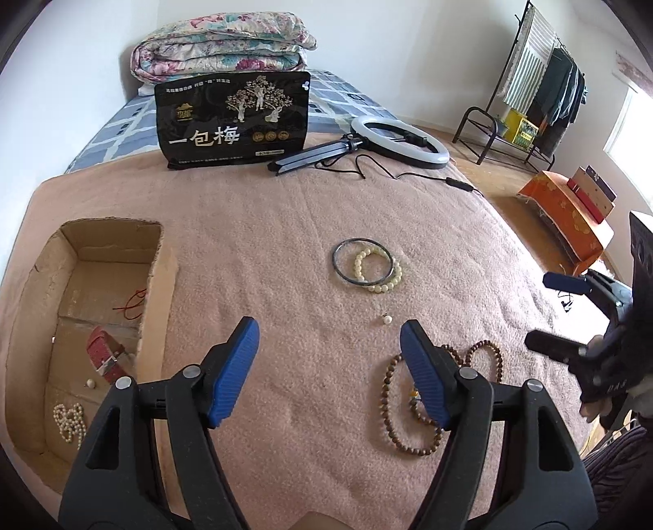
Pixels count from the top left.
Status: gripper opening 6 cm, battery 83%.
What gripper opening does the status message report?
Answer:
The reported gripper opening is 6 cm.
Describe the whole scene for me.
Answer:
A bedroom is seen from above a bed, with dark gripper jaws with blue pads reaching in from the bottom. Strings of beads, an open box, a black printed bag and a ring-shaped light lie on a pinkish-brown blanket. Behind them are a folded floral quilt, a rack with hanging clothes and a bright window.
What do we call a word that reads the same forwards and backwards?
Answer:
It is called a palindrome.
Which is closer to the camera if you compare the point at [437, 71] and the black printed bag seen at [234, 120]?
Answer:
the black printed bag seen at [234, 120]
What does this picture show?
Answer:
It shows a gripper over a bed where beaded jewellery, an open box, a black bag and a ring-shaped light are laid out.
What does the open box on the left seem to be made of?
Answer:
It seems to be made of brown cardboard.
